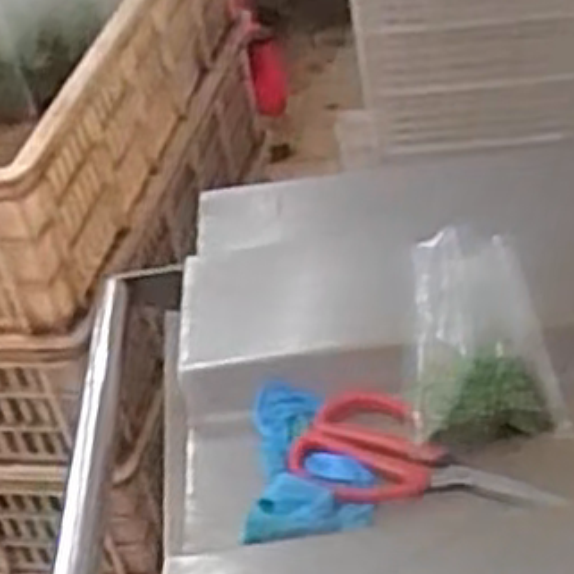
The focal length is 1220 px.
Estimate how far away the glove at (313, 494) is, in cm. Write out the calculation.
Edges: (279, 382), (279, 540)
Physical size across the line of sight: about 9.3 cm
Size in pixels = 540 - 382 = 158 px
Depth = focal length * physical size / size in pixels = 1220 * 9.3 / 158 = 71.8 cm
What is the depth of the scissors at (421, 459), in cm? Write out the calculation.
Edges: (288, 454), (564, 503)
Physical size across the line of sight: about 16.6 cm
Size in pixels = sqrt((564 - 288)^2 + (503 - 454)^2) = 280 px
Depth = focal length * physical size / size in pixels = 1220 * 16.6 / 280 = 72.3 cm
